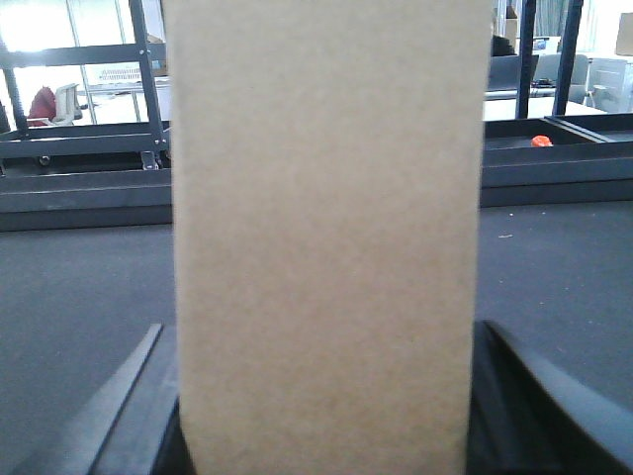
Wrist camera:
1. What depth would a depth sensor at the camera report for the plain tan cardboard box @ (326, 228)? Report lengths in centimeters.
It's about 7.7cm away.
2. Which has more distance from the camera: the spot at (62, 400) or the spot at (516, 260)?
Probably the spot at (516, 260).
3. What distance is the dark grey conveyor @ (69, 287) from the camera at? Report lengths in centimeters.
Roughly 76.8cm.
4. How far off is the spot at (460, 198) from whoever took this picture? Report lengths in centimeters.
Maybe 7.9cm.
